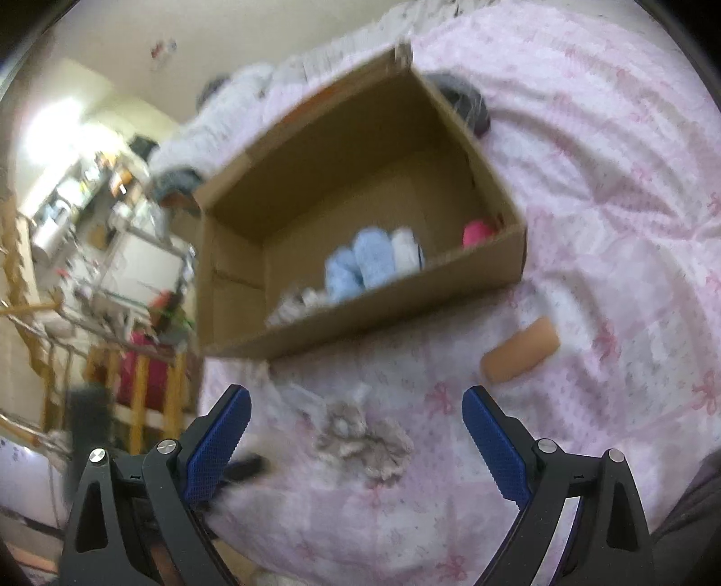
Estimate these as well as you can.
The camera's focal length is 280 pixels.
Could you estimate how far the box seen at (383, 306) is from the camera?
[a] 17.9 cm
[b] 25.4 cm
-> [a]
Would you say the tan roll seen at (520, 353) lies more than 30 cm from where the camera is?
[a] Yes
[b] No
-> [b]
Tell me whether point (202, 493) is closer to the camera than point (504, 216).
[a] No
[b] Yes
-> [b]
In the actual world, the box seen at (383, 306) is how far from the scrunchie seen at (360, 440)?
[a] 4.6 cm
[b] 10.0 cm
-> [b]
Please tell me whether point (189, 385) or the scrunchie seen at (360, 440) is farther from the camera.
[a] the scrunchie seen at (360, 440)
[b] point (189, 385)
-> [b]
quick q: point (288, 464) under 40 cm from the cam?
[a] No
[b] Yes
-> [b]
